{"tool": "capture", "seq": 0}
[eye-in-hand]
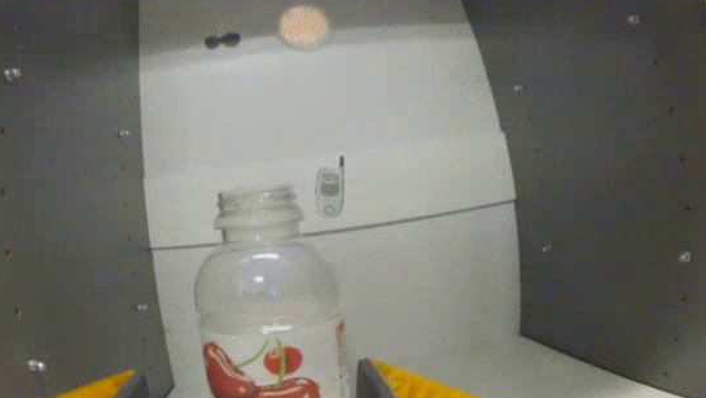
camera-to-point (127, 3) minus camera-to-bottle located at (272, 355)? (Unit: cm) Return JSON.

{"estimate_cm": 17.9}

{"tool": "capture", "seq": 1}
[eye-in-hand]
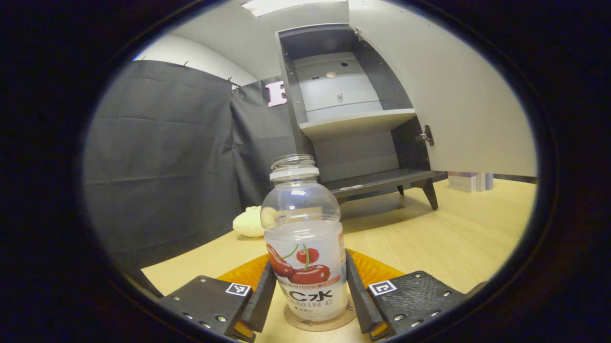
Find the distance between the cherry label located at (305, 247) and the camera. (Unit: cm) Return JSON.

{"estimate_cm": 8.8}

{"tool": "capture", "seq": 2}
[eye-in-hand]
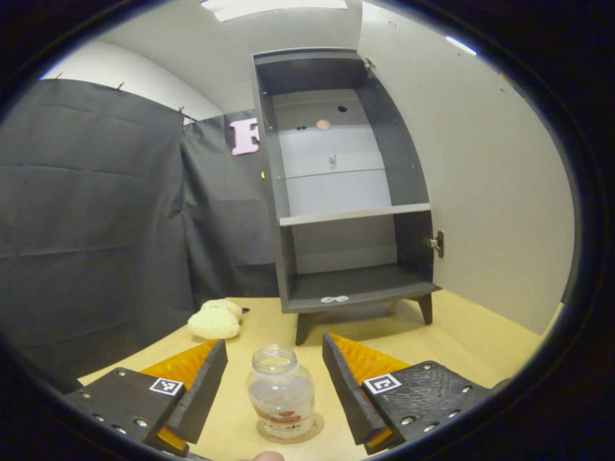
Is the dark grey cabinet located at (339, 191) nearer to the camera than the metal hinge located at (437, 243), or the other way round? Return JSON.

{"estimate": "metal hinge"}

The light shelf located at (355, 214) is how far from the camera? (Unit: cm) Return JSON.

{"estimate_cm": 39.1}

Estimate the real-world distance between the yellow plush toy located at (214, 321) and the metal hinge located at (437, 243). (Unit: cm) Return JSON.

{"estimate_cm": 55.6}

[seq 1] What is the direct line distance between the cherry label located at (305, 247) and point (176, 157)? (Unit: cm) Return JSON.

{"estimate_cm": 96.0}

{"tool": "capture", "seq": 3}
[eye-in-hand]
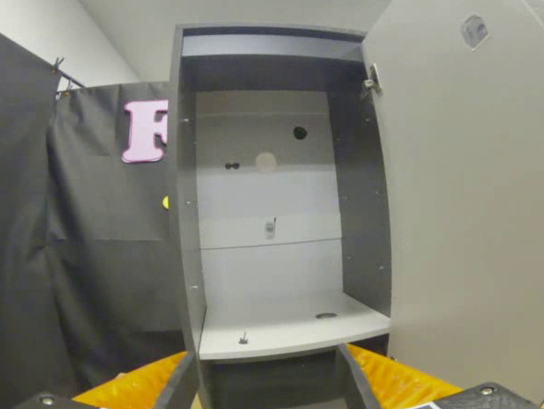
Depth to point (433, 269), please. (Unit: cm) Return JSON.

{"estimate_cm": 37.5}

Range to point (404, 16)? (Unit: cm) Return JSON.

{"estimate_cm": 36.0}

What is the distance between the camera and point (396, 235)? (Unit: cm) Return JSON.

{"estimate_cm": 46.8}

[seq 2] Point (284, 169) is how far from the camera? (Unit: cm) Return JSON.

{"estimate_cm": 64.5}

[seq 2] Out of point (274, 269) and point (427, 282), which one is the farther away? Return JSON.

{"estimate": "point (274, 269)"}

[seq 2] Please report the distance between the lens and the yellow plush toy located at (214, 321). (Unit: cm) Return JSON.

{"estimate_cm": 43.0}

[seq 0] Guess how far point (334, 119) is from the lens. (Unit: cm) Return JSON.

{"estimate_cm": 40.9}

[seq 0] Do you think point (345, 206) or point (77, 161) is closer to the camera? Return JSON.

{"estimate": "point (77, 161)"}

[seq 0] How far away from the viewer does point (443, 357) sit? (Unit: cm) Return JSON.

{"estimate_cm": 42.3}

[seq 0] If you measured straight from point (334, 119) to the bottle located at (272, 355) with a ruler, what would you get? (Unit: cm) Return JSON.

{"estimate_cm": 30.3}

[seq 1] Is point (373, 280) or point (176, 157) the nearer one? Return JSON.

{"estimate": "point (373, 280)"}

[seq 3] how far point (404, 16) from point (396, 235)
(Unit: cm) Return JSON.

{"estimate_cm": 42.6}

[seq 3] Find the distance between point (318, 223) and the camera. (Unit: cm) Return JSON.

{"estimate_cm": 72.6}

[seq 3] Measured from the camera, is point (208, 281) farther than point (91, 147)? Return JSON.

{"estimate": false}

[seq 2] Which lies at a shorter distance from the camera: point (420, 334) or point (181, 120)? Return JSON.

{"estimate": "point (420, 334)"}

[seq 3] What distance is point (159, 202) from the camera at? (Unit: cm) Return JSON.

{"estimate_cm": 104.2}

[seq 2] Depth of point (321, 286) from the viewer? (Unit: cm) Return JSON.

{"estimate_cm": 51.3}

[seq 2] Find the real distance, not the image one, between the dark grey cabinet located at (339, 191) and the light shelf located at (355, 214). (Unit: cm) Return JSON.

{"estimate_cm": 29.4}

